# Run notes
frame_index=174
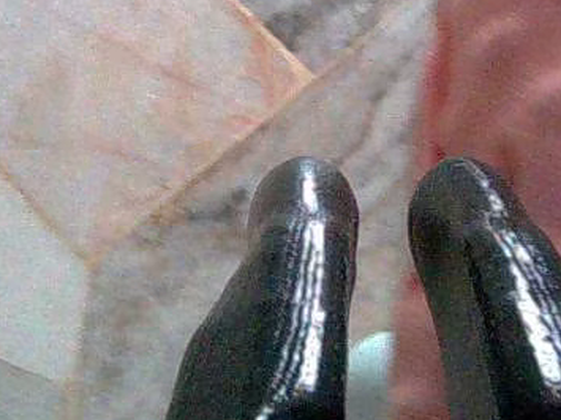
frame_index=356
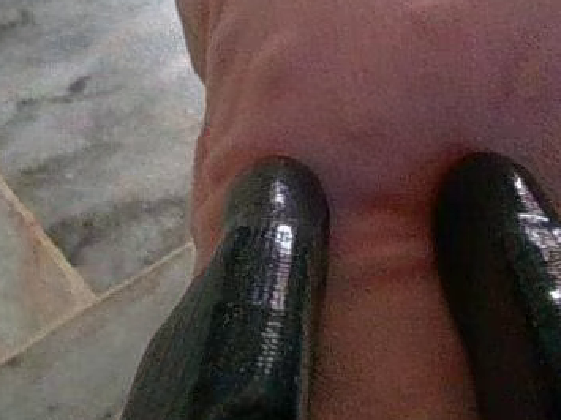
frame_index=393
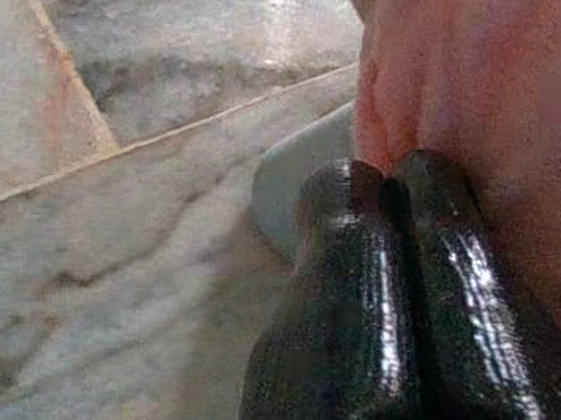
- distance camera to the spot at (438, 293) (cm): 6.7
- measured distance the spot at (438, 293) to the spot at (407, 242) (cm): 1.3
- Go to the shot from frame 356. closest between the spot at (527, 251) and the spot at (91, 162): spot at (527, 251)
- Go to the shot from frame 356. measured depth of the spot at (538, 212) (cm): 7.9
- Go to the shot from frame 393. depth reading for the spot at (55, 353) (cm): 35.5
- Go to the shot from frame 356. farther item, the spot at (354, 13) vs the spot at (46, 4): spot at (46, 4)
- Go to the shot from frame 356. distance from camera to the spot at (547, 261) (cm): 6.9
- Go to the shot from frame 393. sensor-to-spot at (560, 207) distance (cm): 7.9
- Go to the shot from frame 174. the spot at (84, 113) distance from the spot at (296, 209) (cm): 44.0
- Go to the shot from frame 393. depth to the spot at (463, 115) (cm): 9.4
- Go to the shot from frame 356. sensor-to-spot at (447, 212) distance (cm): 9.4
